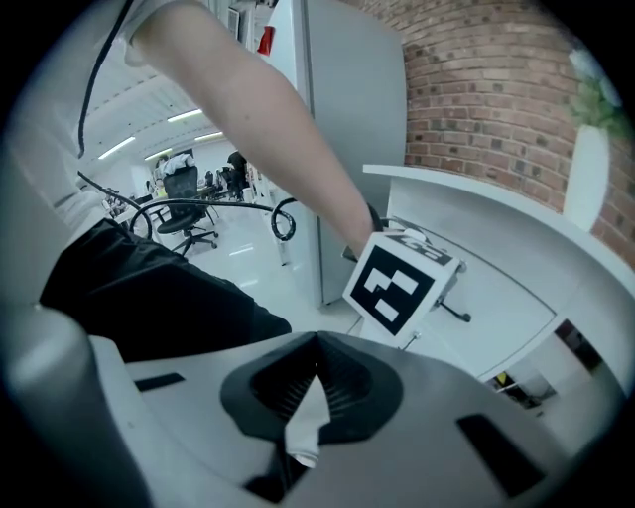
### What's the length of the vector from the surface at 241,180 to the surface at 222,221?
About 1.681 metres

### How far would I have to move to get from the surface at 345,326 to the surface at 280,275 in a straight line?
About 0.660 metres

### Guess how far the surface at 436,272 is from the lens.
About 0.076 metres

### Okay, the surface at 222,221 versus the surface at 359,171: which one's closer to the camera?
The surface at 359,171

